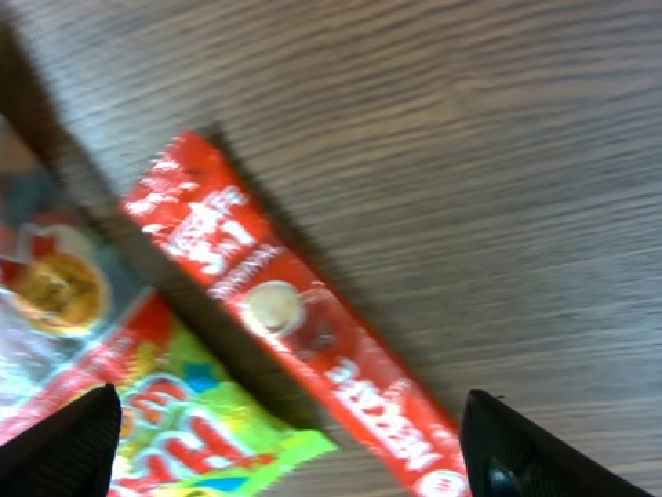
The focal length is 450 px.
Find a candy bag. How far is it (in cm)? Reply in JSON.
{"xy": [10, 318], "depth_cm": 11.7}
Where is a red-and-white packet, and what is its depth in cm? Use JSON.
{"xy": [191, 206], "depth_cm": 13.0}
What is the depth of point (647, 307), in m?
0.129
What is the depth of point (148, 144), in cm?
13.0
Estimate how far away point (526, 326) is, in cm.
13.6
